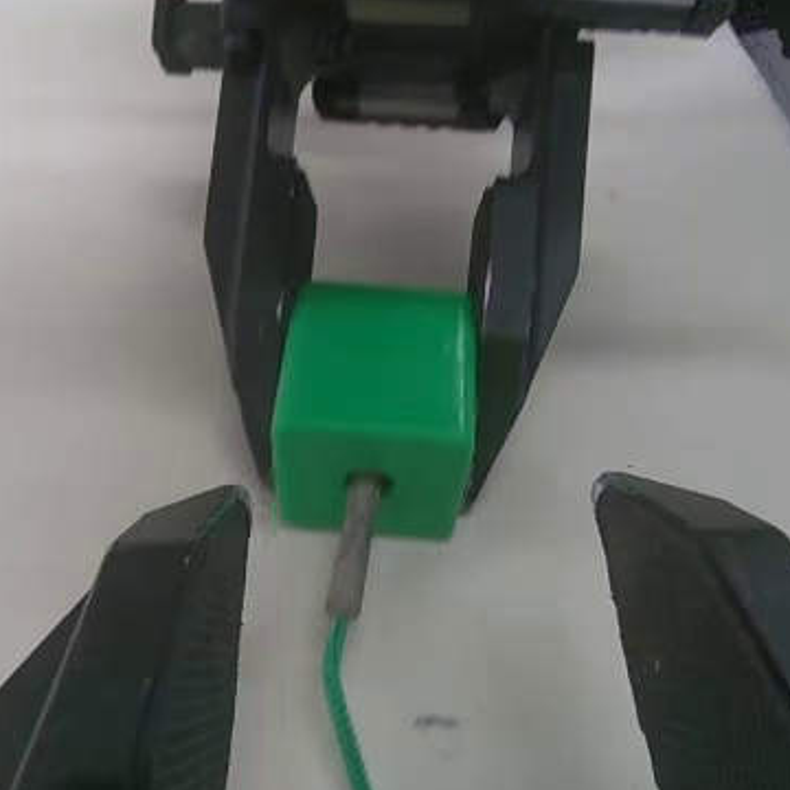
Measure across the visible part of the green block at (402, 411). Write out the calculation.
Real size ≈ 2.8 cm
Edges: (278, 403), (473, 417)
Apparent size = √((473 - 278)² + (417 - 403)²) = 196 px
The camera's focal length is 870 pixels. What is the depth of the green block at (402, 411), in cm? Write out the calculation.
Distance from the camera = focal length · real size / apparent size = 870 · 2.8 / 196 = 12.4 cm
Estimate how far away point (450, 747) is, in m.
0.11
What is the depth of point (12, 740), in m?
0.06
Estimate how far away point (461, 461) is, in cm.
12.4
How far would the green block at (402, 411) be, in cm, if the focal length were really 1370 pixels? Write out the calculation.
Distance from the camera = focal length · real size / apparent size = 1370 · 2.8 / 196 = 19.6 cm
